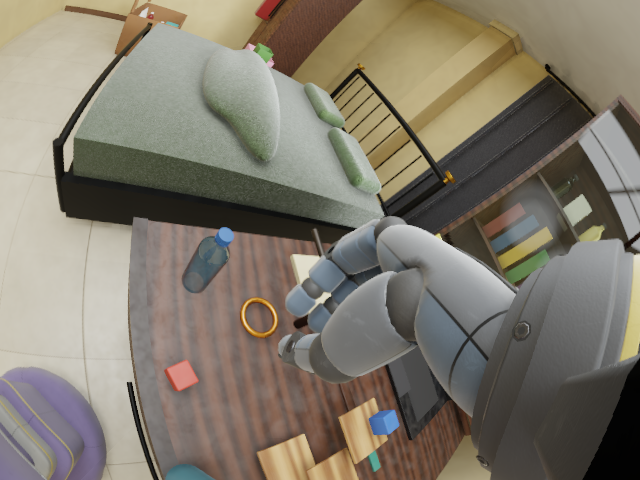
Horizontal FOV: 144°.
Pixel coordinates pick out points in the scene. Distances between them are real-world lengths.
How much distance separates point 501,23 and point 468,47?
605 millimetres

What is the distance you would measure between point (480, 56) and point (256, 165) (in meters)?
2.866

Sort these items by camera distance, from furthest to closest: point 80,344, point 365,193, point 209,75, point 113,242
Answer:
point 365,193 > point 209,75 > point 113,242 > point 80,344

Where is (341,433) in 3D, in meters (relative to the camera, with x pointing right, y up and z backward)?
(0.060, -0.544, -0.570)

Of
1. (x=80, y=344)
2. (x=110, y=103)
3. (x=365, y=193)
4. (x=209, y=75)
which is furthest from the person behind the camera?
(x=365, y=193)

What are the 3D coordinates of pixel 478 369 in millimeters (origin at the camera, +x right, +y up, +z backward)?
(33, -27, -41)

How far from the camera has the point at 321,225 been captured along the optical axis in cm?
174.5

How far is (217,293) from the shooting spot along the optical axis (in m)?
0.583

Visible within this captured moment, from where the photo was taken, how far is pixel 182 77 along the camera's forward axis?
3.985 ft

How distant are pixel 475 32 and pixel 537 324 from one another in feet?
13.597

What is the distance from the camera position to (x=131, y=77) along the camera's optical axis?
924 millimetres

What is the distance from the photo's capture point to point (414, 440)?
0.707m

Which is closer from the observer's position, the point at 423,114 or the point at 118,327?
the point at 118,327

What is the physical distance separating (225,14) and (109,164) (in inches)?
138.32

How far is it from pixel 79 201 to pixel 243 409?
117.0 cm

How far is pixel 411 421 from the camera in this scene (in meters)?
0.730

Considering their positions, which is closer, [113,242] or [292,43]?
[113,242]

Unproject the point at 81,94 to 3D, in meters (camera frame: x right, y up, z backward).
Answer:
(-1.957, 1.194, -1.173)

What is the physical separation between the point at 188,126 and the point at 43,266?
1.047 meters

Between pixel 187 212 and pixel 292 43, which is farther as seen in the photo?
pixel 292 43

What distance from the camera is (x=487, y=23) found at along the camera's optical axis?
76.78 inches

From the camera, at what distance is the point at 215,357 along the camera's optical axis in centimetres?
49.4

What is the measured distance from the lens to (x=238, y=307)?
602 millimetres
